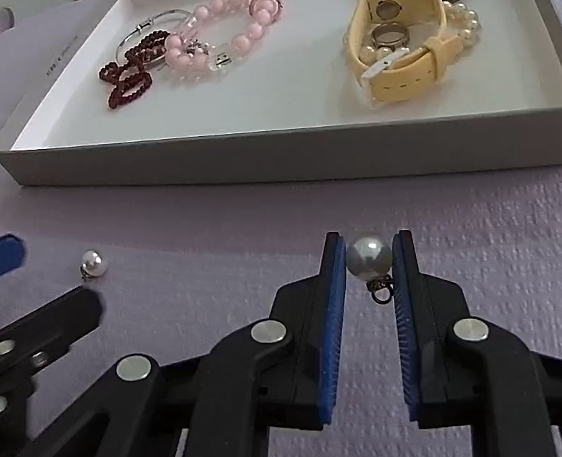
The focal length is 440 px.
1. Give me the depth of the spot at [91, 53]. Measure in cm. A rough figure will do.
32 centimeters
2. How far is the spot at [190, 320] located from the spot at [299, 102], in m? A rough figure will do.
0.12 meters
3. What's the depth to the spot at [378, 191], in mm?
179 millimeters
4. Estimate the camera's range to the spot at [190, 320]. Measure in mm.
177 millimeters
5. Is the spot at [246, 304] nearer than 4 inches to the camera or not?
No
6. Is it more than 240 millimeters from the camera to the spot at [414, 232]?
No
